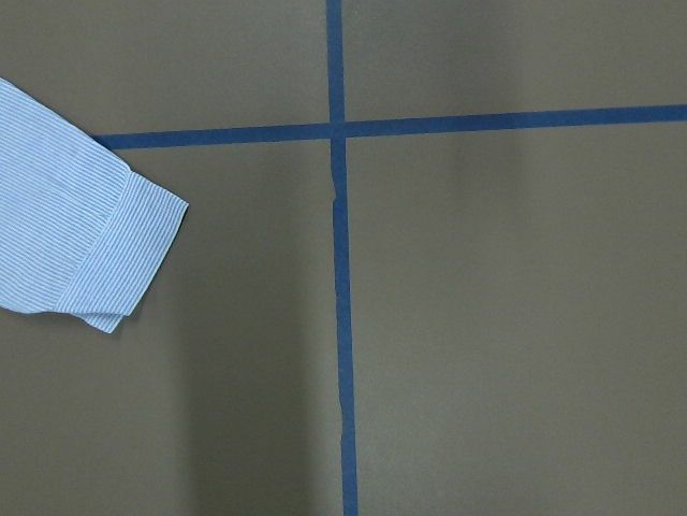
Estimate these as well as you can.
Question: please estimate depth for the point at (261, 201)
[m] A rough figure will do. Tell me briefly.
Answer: The point at (261, 201) is at a depth of 0.33 metres.

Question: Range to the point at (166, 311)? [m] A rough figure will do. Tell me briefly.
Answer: From the viewpoint of this photo, the point at (166, 311) is 0.34 metres away.

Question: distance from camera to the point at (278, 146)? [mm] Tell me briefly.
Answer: Relative to the camera, the point at (278, 146) sits at a depth of 323 millimetres.

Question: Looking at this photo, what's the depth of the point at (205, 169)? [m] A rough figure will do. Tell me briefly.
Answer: The point at (205, 169) is at a depth of 0.33 metres.

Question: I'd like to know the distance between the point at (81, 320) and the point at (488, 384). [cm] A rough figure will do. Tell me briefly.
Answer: From the point at (81, 320) to the point at (488, 384) it is 28 centimetres.

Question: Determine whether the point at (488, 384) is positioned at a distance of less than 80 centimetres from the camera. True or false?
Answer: true

